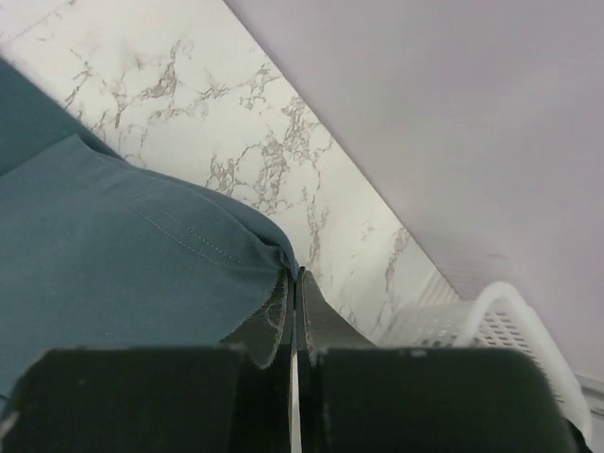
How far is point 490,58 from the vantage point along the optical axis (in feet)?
0.666

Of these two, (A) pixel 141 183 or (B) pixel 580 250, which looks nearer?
(A) pixel 141 183

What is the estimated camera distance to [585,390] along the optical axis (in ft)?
1.332

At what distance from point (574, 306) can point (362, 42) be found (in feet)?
0.945

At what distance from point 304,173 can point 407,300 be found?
177 mm

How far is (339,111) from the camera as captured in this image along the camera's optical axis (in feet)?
1.022

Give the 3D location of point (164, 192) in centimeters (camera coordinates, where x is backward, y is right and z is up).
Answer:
(-23.8, -8.8, 2.2)

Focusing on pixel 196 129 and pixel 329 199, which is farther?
pixel 329 199

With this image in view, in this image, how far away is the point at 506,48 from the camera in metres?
0.194

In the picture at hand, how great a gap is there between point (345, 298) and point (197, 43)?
0.809 ft

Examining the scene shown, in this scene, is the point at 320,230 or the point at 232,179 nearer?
the point at 232,179

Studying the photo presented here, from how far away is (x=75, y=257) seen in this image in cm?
22.0

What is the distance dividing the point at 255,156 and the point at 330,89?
81 mm

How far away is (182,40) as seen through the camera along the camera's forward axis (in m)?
0.269

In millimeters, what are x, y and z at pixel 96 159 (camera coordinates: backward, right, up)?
(-230, -128, 43)

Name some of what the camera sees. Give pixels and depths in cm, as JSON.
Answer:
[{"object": "cloth", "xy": [142, 254], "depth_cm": 23.7}]

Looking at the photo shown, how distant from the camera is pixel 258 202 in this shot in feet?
0.984

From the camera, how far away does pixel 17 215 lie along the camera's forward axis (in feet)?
0.684
